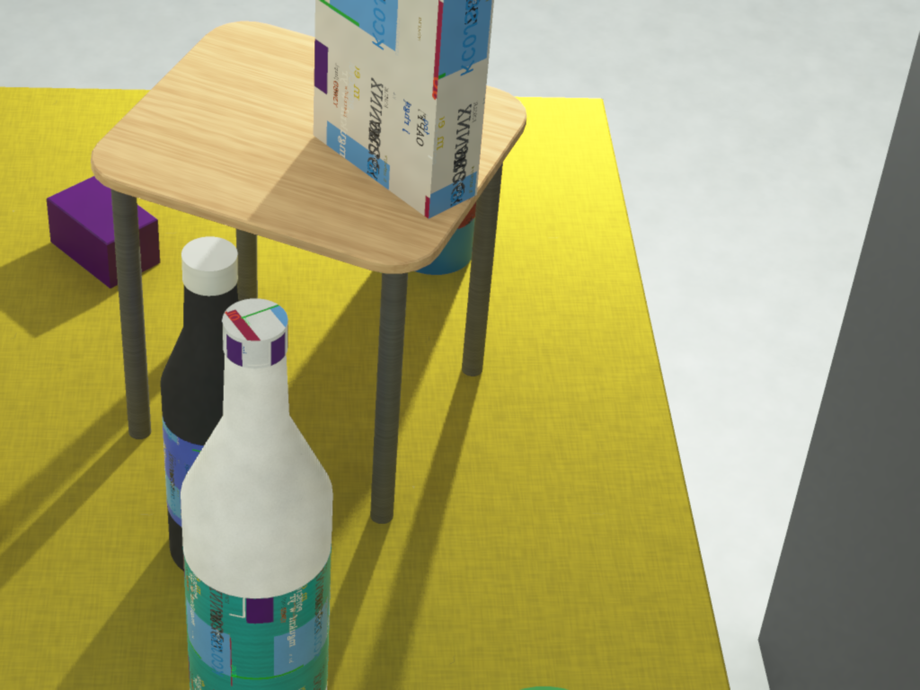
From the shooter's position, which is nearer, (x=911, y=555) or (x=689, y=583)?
(x=689, y=583)

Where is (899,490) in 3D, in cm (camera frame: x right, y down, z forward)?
(37.7, 12.5, 158.6)

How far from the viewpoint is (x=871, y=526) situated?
5.459 feet

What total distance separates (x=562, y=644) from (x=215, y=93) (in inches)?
15.57

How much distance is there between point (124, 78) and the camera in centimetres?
281.3

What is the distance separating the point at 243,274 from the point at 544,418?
0.238 metres

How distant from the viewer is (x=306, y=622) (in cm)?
95.4

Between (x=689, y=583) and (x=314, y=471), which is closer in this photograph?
(x=314, y=471)

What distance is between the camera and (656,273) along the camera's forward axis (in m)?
2.542

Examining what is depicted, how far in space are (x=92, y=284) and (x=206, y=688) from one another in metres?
0.431

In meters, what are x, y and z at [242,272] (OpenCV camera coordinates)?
(-0.154, -0.051, 1.307)

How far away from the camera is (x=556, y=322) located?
4.370ft

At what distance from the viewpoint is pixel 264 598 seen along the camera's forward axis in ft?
3.036

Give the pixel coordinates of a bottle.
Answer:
(257, 526)

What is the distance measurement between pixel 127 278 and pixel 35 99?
430 mm

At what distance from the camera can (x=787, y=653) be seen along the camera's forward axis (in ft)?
6.363

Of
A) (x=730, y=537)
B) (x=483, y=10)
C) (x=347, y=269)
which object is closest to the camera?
(x=483, y=10)

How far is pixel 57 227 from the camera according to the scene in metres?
1.342
